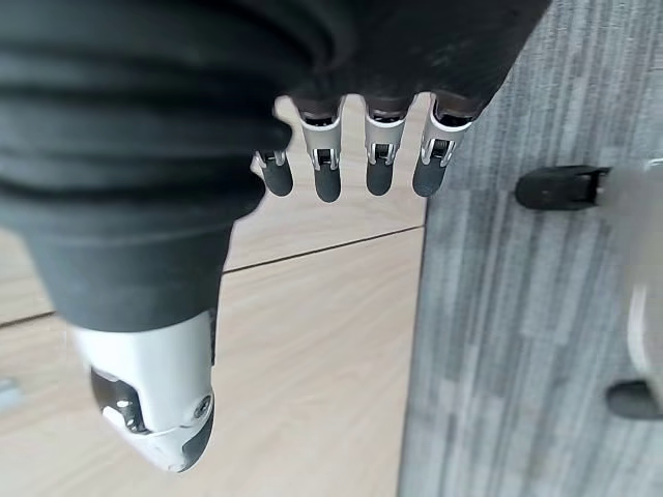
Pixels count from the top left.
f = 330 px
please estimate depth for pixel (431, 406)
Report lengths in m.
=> 0.745 metres
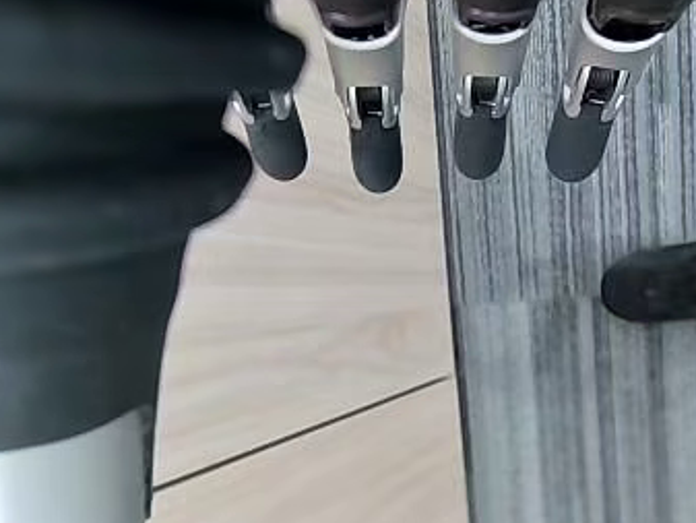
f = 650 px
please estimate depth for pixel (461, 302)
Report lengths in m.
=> 0.685 metres
